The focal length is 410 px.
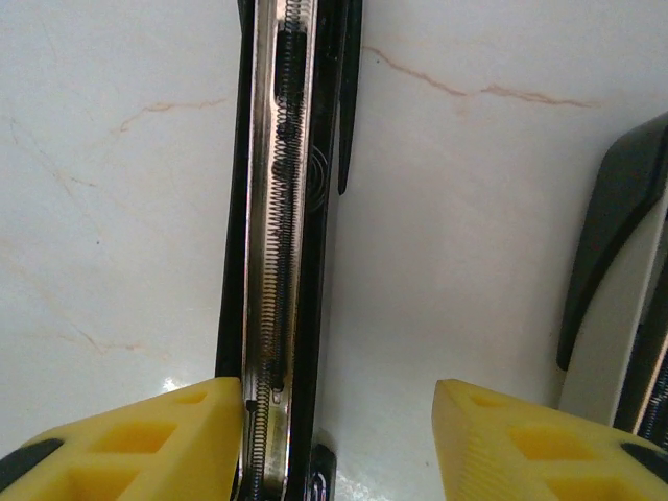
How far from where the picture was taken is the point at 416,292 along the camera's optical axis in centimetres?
11.2

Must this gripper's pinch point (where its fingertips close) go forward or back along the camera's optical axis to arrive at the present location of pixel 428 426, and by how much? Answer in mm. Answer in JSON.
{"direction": "forward", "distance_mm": 21}

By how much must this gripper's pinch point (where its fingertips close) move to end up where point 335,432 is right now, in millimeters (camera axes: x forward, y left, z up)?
(25, 0, -19)

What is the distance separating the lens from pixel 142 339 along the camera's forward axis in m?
0.123

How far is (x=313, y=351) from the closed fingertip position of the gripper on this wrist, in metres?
0.012

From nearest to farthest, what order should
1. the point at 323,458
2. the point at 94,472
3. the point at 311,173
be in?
the point at 94,472 < the point at 311,173 < the point at 323,458

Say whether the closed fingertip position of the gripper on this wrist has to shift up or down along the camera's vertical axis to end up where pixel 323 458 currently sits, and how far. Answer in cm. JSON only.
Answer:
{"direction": "down", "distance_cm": 2.6}

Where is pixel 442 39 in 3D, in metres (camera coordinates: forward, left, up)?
(0.105, -0.028, 0.054)

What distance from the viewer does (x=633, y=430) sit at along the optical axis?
0.082 metres

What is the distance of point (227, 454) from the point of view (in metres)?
0.082

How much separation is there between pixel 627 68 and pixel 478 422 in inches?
3.68

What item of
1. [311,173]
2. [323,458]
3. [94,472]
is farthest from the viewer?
[323,458]

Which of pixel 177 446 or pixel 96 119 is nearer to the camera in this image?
pixel 177 446

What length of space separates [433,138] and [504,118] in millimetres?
18

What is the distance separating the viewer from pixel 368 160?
0.361ft

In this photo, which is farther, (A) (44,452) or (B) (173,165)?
(B) (173,165)

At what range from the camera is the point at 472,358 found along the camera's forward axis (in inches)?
4.39

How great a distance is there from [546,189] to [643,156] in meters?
0.023

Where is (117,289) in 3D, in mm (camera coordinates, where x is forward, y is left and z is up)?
(123, 65, -12)

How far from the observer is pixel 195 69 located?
4.47 inches

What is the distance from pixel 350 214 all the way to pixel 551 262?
0.054 m

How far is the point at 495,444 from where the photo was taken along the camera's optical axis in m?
0.063

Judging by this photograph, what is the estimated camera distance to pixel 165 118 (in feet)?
0.381

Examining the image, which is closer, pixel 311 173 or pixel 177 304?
pixel 311 173

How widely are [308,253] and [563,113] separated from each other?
73 mm

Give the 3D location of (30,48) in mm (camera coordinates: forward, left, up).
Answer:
(119, 88, 59)
